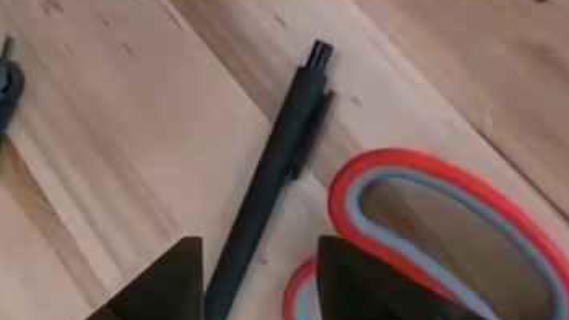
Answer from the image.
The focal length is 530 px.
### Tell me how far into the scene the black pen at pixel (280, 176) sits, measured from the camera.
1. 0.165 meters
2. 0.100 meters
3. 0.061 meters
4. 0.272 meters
1

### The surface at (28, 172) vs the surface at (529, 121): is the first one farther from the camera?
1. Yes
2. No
1

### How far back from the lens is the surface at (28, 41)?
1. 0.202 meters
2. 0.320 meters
1

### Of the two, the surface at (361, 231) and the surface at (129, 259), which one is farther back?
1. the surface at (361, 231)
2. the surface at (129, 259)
2

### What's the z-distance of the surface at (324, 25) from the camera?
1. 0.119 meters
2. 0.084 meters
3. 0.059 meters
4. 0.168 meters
4

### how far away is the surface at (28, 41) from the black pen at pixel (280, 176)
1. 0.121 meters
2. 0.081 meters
1

